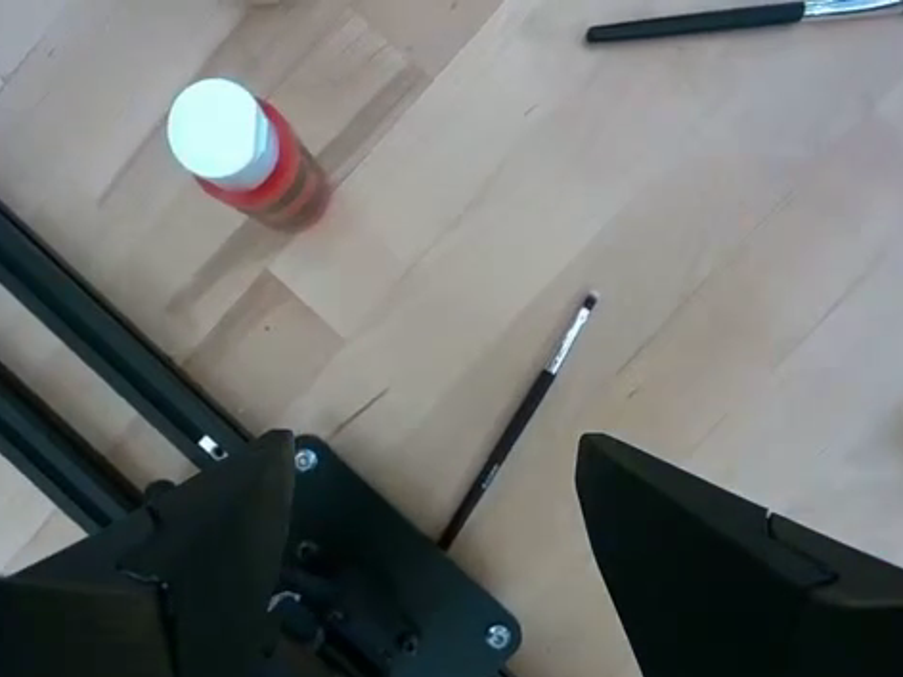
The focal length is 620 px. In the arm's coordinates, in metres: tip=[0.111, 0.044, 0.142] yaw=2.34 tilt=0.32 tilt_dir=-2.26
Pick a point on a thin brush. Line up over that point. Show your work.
Thin brush: at (527, 414)
Where the gripper would land: (415, 382)
Gap right in the image ≈ 0.047 m
Gap up in the image ≈ -0.013 m
Image right, in the arm's axes = (cos(yaw), sin(yaw)) = (cos(2.34), sin(2.34)) = (-0.696, 0.718)
Image up, in the arm's axes = (-sin(yaw), cos(yaw)) = (-0.718, -0.696)
Move = gap right · image right + gap up · image up = 0.047 · (-0.696, 0.718) + (-0.013) · (-0.718, -0.696) = (-0.023, 0.043) m
New position = tip + move = (0.111, 0.044) + (-0.023, 0.043) = (0.088, 0.087) m
Length of the move = √((-0.023)² + 0.043²) = 0.049 m
Lined up to begin with (within 0.02 m)? 0.049 ≥ 0.02, so no
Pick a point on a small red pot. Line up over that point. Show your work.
Small red pot: at (224, 140)
Where the gripper would land: (415, 382)
Gap right in the image ≈ -0.053 m
Gap up in the image ≈ 0.075 m
Image right, in the arm's axes = (cos(yaw), sin(yaw)) = (cos(2.34), sin(2.34)) = (-0.696, 0.718)
Image up, in the arm's axes = (-sin(yaw), cos(yaw)) = (-0.718, -0.696)
Move = gap right · image right + gap up · image up = -0.053 · (-0.696, 0.718) + 0.075 · (-0.718, -0.696) = (-0.017, -0.090) m
New position = tip + move = (0.111, 0.044) + (-0.017, -0.090) = (0.094, -0.046) m
Length of the move = √((-0.017)² + (-0.090)²) = 0.092 m
Lined up to begin with (within 0.02 m)? 0.092 ≥ 0.02, so no
